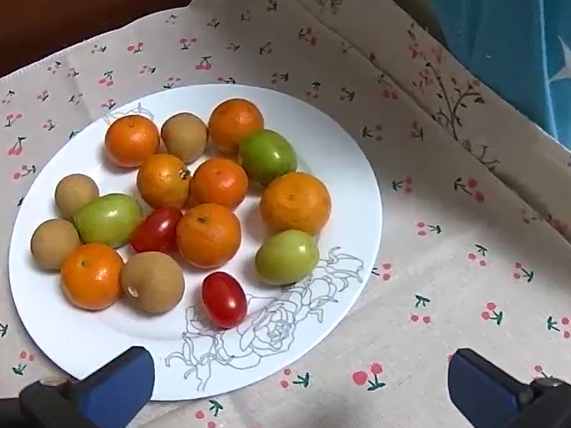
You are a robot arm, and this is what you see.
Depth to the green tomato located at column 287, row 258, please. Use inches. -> 9 in
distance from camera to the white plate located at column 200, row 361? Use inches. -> 8 in
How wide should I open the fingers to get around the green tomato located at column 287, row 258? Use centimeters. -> 3 cm
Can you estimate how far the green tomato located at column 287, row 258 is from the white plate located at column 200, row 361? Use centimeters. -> 6 cm
